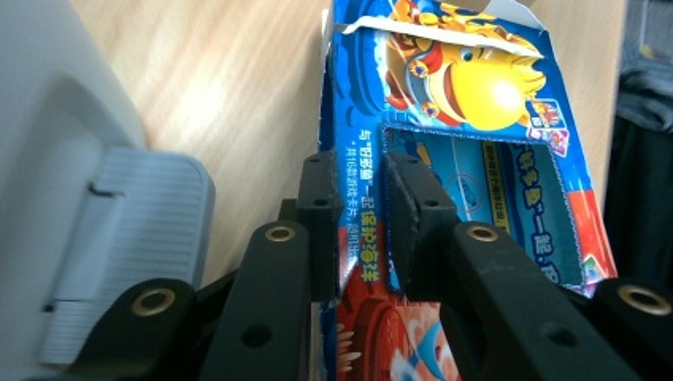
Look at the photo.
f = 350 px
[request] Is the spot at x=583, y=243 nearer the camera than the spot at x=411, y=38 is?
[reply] yes
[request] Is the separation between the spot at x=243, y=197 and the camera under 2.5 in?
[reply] no
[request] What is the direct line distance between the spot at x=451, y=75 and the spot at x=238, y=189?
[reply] Estimated: 4.0 in.
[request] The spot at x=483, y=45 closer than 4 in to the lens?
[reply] no
